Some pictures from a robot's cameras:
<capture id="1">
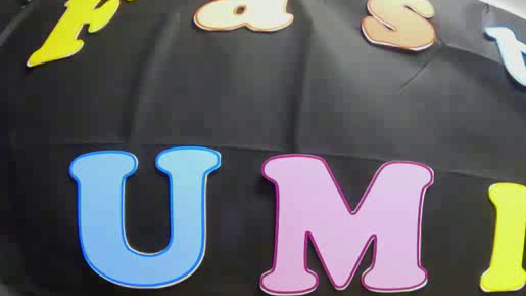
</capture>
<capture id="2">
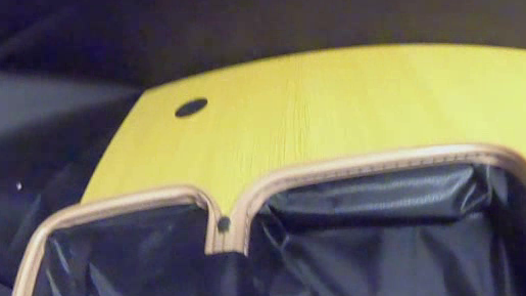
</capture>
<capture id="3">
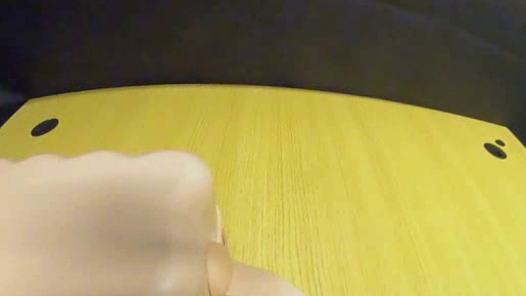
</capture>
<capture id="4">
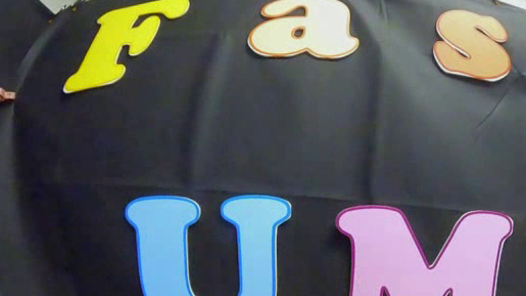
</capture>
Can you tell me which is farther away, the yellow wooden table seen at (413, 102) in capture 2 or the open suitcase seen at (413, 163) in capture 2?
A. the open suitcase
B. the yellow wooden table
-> B
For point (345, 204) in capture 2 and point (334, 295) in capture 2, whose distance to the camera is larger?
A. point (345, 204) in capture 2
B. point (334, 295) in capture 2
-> A
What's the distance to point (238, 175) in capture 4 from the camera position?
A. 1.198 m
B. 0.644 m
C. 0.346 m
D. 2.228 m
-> B
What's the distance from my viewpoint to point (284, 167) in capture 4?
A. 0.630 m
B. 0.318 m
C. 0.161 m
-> A
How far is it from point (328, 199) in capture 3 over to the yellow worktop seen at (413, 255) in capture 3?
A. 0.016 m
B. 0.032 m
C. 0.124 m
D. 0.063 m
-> C
